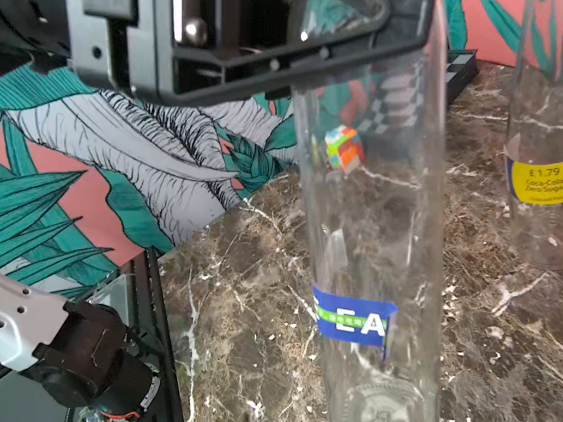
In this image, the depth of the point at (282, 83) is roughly 118 millimetres.
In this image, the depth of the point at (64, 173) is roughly 667 millimetres.
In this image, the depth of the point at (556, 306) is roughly 311 millimetres.
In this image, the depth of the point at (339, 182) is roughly 132 millimetres.
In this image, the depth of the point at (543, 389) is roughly 273 millimetres.
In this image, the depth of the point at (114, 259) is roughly 755 millimetres.
